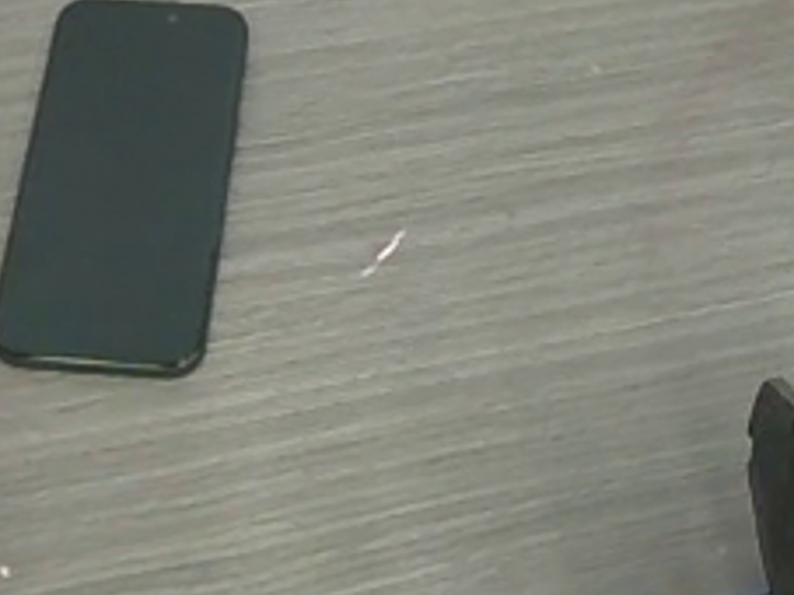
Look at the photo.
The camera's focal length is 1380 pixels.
the phone at x=131, y=141 measured width ... 7.1 centimetres.
depth reading for the phone at x=131, y=141 ... 47.8 centimetres.
